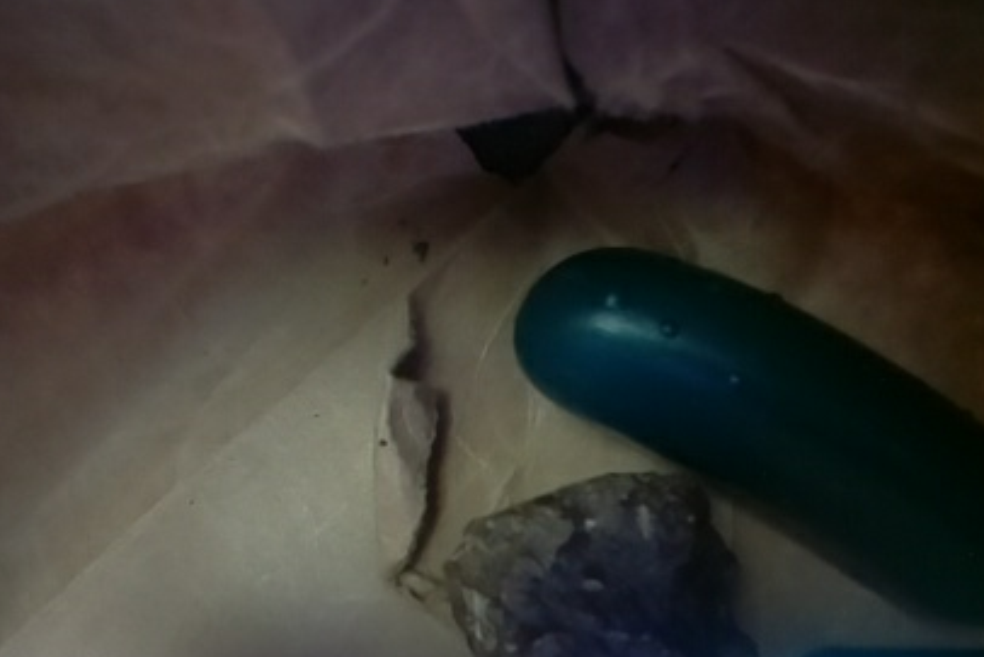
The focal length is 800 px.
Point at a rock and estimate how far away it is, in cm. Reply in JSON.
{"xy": [590, 592], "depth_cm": 8.5}
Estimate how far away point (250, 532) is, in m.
0.112
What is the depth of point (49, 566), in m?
0.113
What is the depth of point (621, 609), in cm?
8.4
